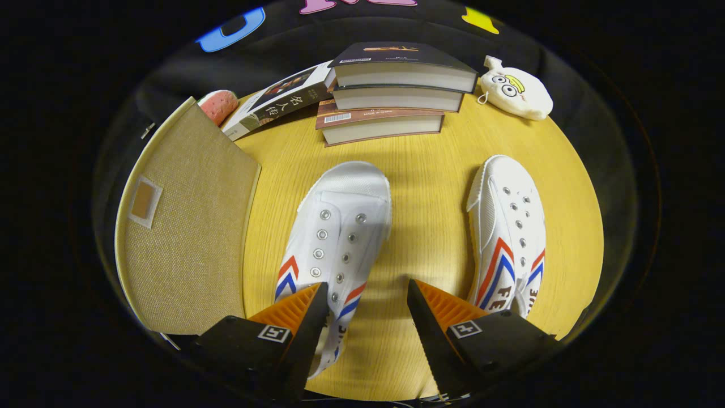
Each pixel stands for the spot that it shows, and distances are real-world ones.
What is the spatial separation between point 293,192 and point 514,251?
0.826 feet

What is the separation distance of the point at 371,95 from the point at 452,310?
257 millimetres

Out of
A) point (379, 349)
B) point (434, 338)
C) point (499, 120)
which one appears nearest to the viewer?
point (434, 338)

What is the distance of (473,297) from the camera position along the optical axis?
4.73 inches

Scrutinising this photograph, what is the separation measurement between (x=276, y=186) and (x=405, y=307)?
23.1 cm

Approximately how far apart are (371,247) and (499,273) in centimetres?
11.0

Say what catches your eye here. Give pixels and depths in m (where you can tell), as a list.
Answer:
- round wooden table (431, 170): 0.211 m
- beige fabric storage box (187, 227)
- pink ball (220, 105)
- small white plush toy (517, 93)

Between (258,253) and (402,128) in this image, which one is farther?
(402,128)

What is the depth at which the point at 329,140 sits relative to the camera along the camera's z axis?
23.8cm

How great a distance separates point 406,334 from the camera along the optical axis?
0.454 feet

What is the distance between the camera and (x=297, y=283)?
138 mm

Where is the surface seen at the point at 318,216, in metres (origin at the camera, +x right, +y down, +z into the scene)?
(-0.044, 0.005, 0.161)

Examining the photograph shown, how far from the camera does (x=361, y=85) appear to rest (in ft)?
0.563

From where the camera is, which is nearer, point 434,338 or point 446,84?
point 434,338

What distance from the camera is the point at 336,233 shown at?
0.155 m

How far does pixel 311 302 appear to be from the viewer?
0.354ft

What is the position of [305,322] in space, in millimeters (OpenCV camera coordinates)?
(-36, 72, 83)

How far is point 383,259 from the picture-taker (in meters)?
0.175
